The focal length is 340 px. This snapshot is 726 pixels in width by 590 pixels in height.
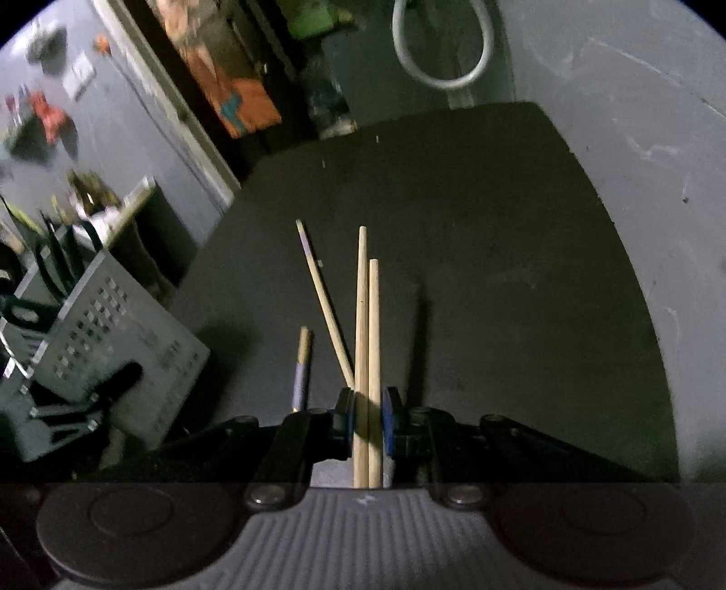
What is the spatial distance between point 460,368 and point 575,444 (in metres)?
0.09

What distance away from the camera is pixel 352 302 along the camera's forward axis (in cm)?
26.9

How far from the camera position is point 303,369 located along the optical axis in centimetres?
24.1

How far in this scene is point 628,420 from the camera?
0.470ft

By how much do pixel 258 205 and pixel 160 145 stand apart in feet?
2.34

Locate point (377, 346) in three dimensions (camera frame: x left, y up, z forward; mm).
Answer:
(-5, -15, 173)

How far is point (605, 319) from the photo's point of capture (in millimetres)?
182

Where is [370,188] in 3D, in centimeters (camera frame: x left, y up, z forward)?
(-0.3, 14.6, 36.4)

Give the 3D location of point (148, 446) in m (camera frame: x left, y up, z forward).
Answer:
(0.196, -0.116, 0.239)

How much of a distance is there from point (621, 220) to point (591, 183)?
2.95 inches

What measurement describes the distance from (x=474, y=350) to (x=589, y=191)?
20.1 centimetres

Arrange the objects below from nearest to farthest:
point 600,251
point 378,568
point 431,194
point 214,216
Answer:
point 378,568, point 600,251, point 431,194, point 214,216

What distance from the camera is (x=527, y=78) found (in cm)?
40.2

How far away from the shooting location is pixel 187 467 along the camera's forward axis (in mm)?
61

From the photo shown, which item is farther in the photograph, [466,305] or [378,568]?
[466,305]

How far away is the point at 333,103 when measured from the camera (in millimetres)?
1483

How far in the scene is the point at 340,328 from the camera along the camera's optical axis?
257 mm

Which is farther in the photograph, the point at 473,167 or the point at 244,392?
the point at 473,167

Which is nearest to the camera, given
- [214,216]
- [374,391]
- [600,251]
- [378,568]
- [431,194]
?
[378,568]

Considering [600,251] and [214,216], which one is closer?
[600,251]

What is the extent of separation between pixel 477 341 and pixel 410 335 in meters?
0.05

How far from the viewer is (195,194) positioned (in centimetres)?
96.7

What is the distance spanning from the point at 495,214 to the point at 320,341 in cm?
18.5
